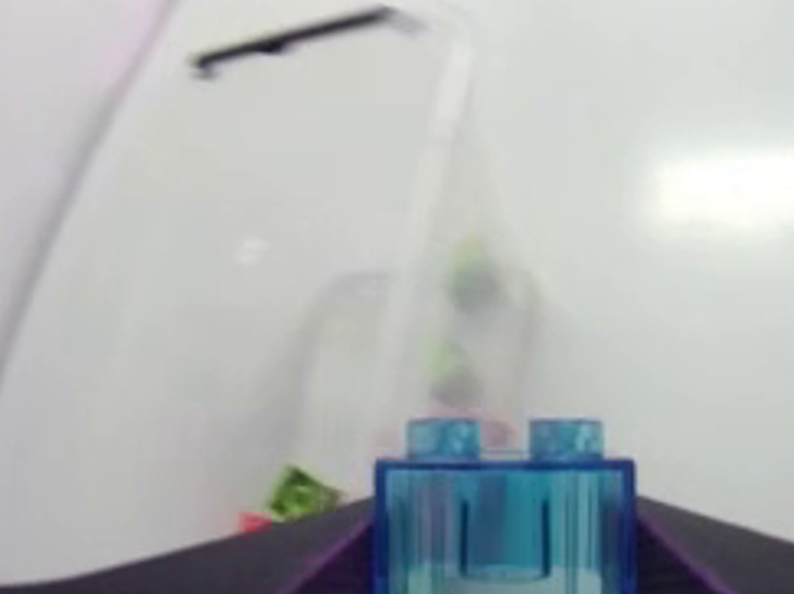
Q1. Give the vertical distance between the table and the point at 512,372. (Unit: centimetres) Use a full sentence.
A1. Measured up from the table, the point at 512,372 is at 0 cm.

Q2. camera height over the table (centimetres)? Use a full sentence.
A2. The camera is 35 cm above the table.

